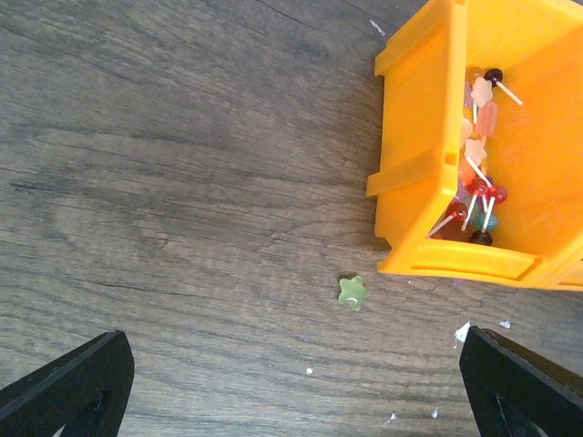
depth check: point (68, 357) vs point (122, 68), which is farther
Probably point (122, 68).
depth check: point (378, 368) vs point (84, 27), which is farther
Probably point (378, 368).
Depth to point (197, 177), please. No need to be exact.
I'd estimate 21 centimeters.
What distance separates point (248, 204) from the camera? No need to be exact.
It's roughly 22 centimeters from the lens.
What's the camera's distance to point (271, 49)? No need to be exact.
Maybe 23 centimeters.
